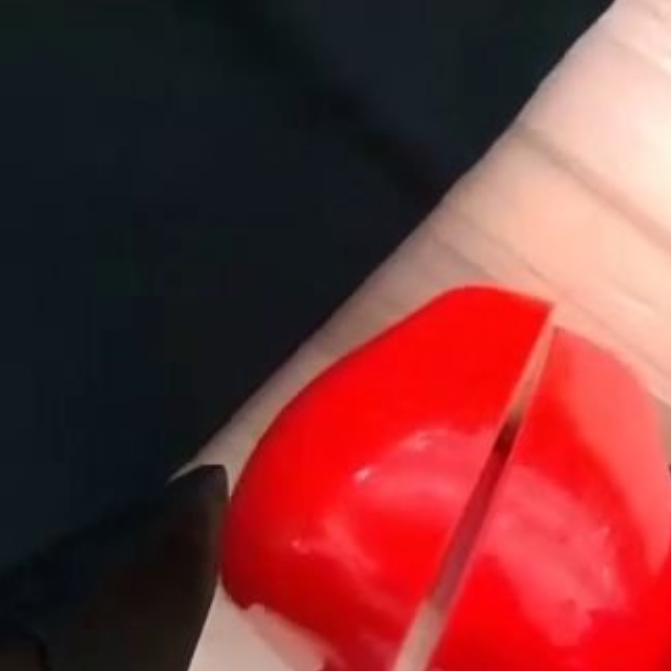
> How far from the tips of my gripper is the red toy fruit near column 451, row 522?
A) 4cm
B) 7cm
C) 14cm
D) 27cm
A)
